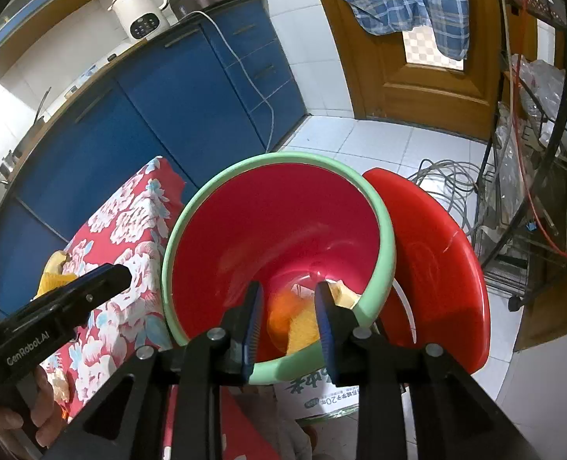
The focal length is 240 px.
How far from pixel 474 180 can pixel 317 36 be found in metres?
0.91

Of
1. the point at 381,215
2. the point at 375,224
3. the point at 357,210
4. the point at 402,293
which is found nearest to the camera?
the point at 381,215

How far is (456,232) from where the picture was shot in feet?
0.63

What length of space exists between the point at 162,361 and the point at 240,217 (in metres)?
0.27

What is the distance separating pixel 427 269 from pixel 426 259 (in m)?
0.01

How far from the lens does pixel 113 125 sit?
0.55 meters

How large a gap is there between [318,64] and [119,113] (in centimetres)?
91.3

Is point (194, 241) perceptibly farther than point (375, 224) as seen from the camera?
Yes

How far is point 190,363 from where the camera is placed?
0.204 feet

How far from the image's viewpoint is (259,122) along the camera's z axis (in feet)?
3.37

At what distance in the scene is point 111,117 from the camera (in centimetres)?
53.4

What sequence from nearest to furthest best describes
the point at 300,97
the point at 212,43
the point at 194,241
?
1. the point at 194,241
2. the point at 212,43
3. the point at 300,97

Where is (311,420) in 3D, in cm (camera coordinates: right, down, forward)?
(4.4, 30.9, 29.6)

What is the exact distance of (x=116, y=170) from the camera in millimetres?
612

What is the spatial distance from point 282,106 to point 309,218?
97.7cm

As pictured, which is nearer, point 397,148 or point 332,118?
point 397,148

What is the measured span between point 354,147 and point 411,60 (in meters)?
0.50

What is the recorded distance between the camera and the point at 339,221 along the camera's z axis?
0.32 metres

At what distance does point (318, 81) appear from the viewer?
1050 millimetres

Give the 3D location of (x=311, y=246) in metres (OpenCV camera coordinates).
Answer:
(0.047, 0.028, 0.400)

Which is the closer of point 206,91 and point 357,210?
point 357,210

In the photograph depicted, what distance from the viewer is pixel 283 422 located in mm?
246

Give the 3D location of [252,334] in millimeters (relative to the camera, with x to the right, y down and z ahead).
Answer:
(-12, 40, 85)
